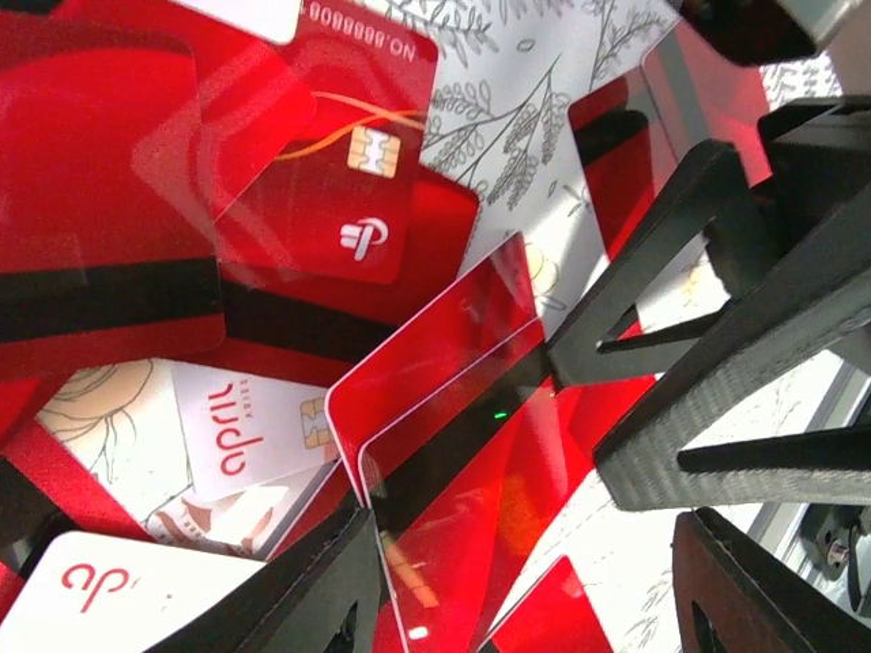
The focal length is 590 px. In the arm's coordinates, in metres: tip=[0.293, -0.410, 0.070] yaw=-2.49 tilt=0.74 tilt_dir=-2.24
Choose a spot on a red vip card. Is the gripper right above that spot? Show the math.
Red vip card: pixel (80, 275)
Spot straight below the gripper: (373, 430)
Gap right in the picture ≈ -0.047 m
Gap up in the picture ≈ 0.042 m
Picture right, in the arm's axes = (cos(yaw), sin(yaw)) = (cos(-2.49), sin(-2.49)) = (-0.795, -0.606)
Picture up, in the arm's axes = (-sin(yaw), cos(yaw)) = (0.606, -0.795)
Move = gap right · picture right + gap up · picture up = -0.047 · (-0.795, -0.606) + 0.042 · (0.606, -0.795) = (0.063, -0.005) m
New position = tip + move = (0.293, -0.410) + (0.063, -0.005) = (0.356, -0.415) m
Distance to move = √(0.063² + (-0.005)²) = 0.063 m
Lined up (within 0.02 m)? 0.063 ≥ 0.02, so no
